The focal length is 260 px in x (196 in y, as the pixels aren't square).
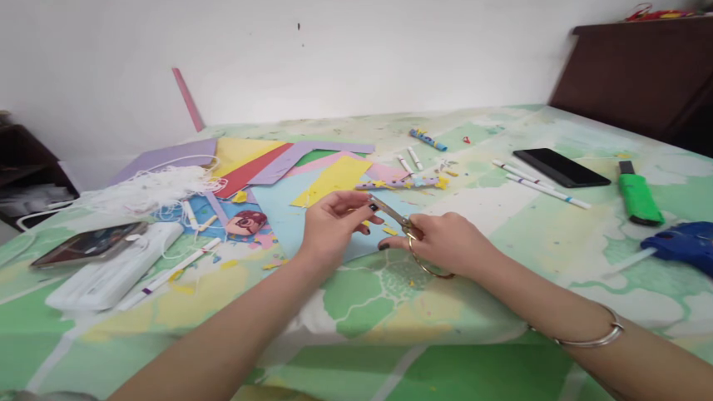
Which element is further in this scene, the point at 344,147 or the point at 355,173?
the point at 344,147

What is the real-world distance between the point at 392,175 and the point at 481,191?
0.522 ft

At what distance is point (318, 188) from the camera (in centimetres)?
47.7

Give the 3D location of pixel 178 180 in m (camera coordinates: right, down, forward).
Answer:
(-0.353, -0.054, 0.501)

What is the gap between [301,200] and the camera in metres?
0.45

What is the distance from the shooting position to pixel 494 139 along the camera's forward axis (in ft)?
2.07

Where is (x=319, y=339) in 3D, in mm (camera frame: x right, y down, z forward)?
(-37, 180, 277)

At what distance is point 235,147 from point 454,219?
63.2cm

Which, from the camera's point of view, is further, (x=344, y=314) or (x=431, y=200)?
(x=431, y=200)

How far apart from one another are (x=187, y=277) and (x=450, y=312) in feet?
1.01

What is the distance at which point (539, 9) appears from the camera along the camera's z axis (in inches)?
27.00

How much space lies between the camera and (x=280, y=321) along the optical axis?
25.6 centimetres

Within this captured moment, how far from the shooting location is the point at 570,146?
57.3cm

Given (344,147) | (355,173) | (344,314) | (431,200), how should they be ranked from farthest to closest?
(344,147) > (355,173) > (431,200) > (344,314)

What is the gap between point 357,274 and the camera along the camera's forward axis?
32.0cm

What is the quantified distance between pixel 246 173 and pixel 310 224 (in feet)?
1.06

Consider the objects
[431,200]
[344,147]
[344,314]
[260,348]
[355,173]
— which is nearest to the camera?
[260,348]

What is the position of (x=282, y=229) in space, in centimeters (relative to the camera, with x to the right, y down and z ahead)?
(-11.1, 5.7, 39.4)

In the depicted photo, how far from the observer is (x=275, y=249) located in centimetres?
36.7

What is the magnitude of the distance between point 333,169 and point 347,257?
10.78 inches

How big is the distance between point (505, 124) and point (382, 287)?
70.3 cm

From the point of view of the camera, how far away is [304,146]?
0.66 metres

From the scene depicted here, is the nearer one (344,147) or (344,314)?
(344,314)
